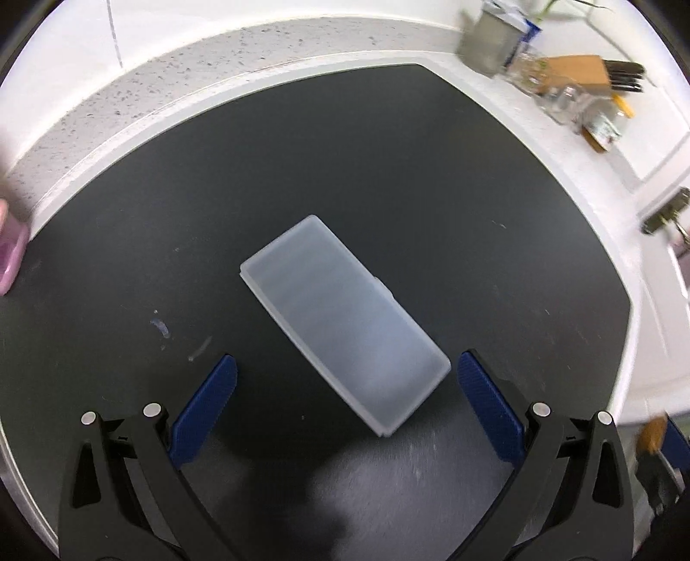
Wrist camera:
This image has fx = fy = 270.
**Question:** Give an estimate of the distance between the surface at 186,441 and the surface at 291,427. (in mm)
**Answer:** 55

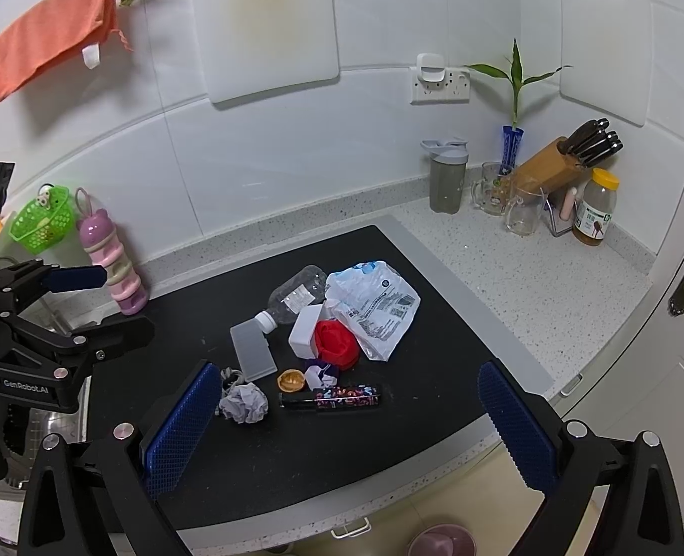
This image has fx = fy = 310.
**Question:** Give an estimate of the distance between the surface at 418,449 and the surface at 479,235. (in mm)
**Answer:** 461

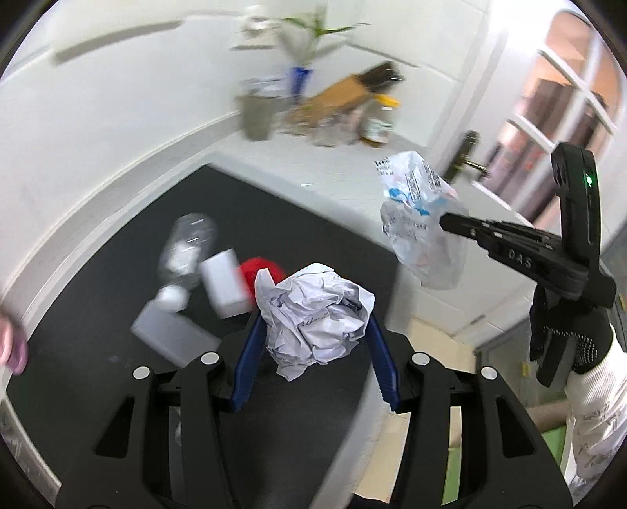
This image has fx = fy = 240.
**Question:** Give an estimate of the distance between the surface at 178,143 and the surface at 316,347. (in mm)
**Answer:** 492

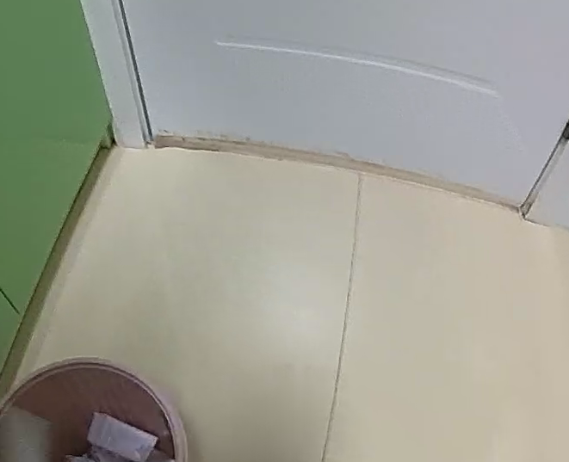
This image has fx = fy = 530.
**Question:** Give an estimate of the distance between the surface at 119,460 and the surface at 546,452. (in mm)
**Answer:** 620

